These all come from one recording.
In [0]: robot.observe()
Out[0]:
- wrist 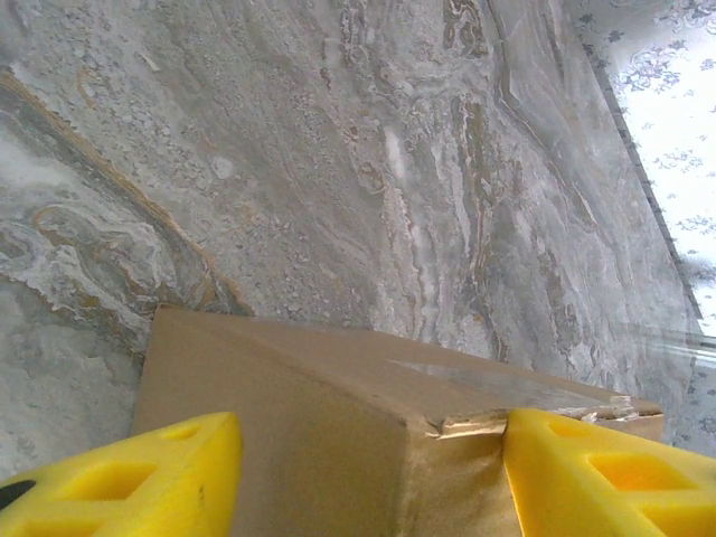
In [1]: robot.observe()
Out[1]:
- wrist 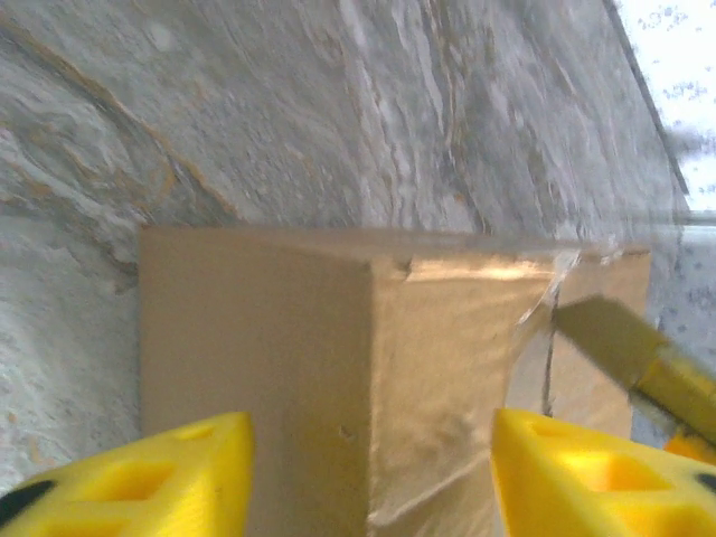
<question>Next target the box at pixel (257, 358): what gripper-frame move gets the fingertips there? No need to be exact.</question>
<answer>left: 3 cm, up: 1 cm, forward: 2 cm</answer>
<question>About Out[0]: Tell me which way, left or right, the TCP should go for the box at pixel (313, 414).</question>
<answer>left</answer>
